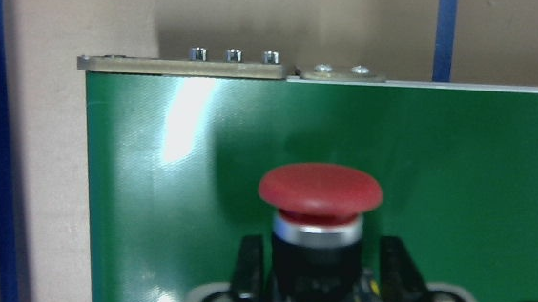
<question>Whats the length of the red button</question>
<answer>4.1 centimeters</answer>
